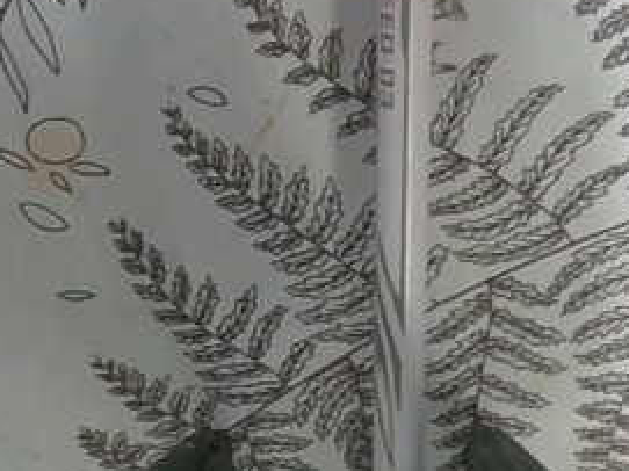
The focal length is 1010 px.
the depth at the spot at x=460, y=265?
about 143 millimetres

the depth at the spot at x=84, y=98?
about 140 millimetres

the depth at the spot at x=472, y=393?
about 147 millimetres

